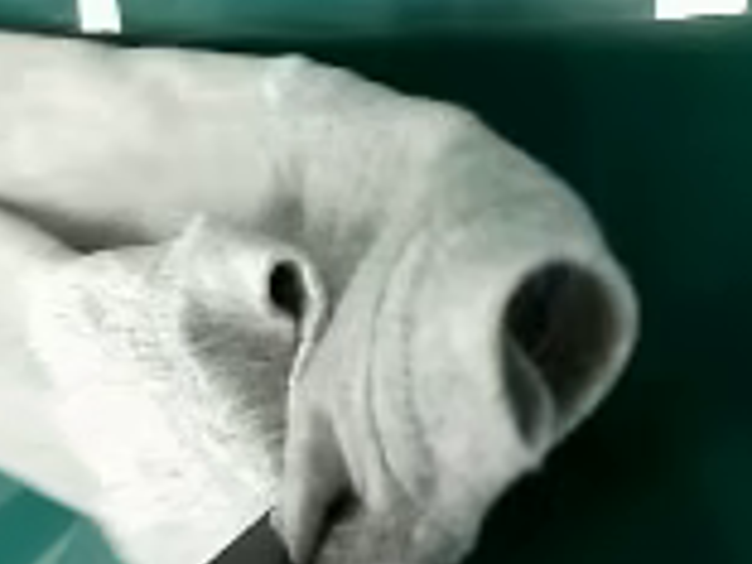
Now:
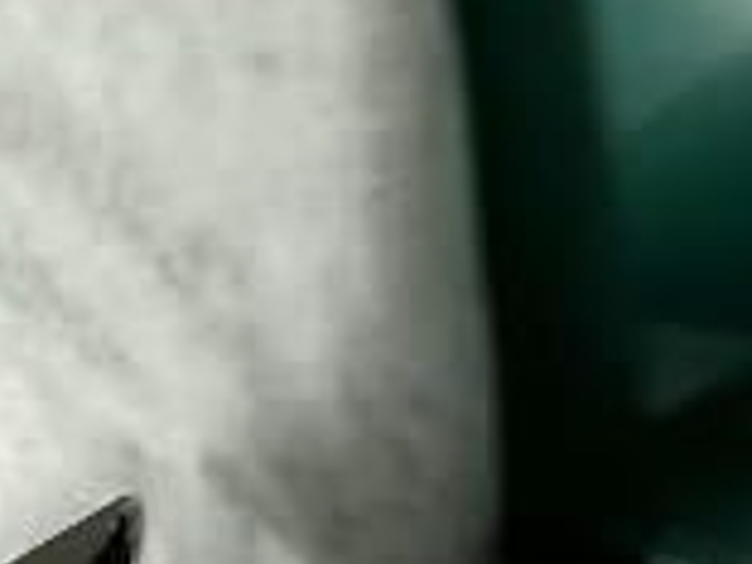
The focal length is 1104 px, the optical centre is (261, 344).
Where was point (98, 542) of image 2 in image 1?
on the gripper
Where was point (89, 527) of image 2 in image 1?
on the gripper
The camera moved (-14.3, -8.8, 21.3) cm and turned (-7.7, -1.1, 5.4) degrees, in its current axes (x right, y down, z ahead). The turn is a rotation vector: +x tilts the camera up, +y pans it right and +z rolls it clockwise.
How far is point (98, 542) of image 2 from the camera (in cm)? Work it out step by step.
Match in image 1: it moves with the camera, so can't triangulate
Depth ≈ 14.7 cm
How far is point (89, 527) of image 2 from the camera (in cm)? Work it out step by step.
Match in image 1: it moves with the camera, so can't triangulate
Depth ≈ 15.3 cm
